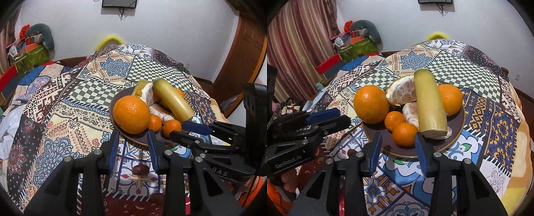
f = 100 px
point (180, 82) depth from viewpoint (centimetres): 36.6
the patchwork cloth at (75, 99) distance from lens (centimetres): 21.8
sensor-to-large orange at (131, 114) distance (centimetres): 14.9
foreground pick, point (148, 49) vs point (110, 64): point (110, 64)
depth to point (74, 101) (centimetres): 21.6
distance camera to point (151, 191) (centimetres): 11.9
